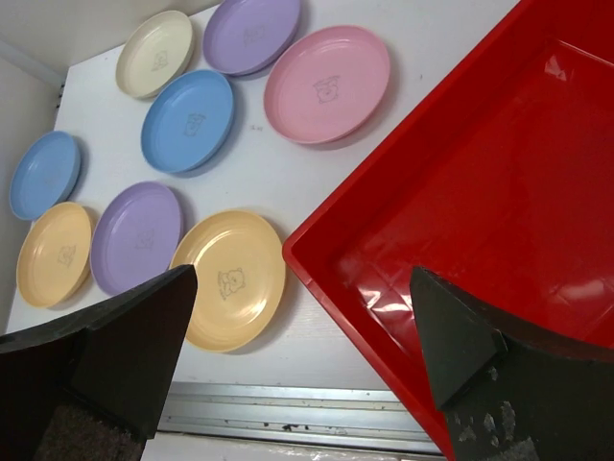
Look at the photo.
How far should I advance the hand so its fingertips are level with the red plastic bin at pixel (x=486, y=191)? Answer in a sentence.
Looking down the gripper's axis, the fingertips are behind the red plastic bin by 23.4 centimetres.
Is the red plastic bin sitting left or right of the fingertips? Answer in a sentence.
From the hand's current position, the red plastic bin is to the right.
Would you say the yellow-orange plate at pixel (x=233, y=249) is left or right of the gripper? Answer in a sentence.
In the photo, the yellow-orange plate at pixel (x=233, y=249) is found to the left of the gripper.
How far forward until the jaws are level with the yellow-orange plate at pixel (x=233, y=249)? Answer in a sentence.
Looking down the gripper's axis, the fingertips are behind the yellow-orange plate at pixel (x=233, y=249) by 25.3 centimetres.
